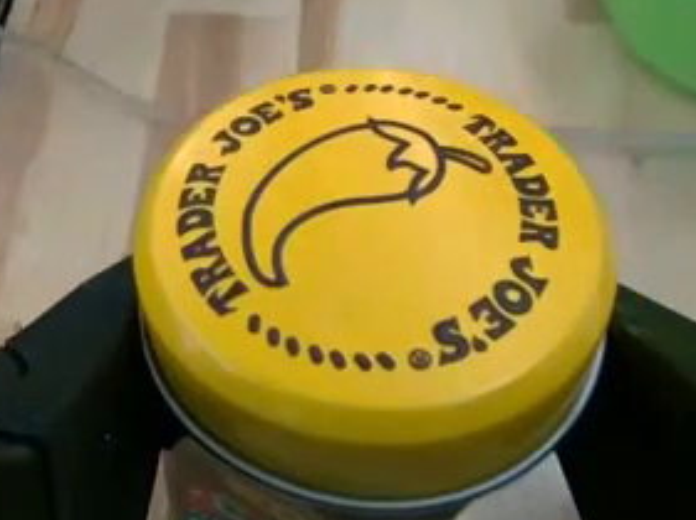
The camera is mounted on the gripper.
Width-wise, the yellow lid at (x=375, y=278) comes in at four centimetres.
The camera sees the yellow lid at (x=375, y=278) at a depth of seven centimetres.
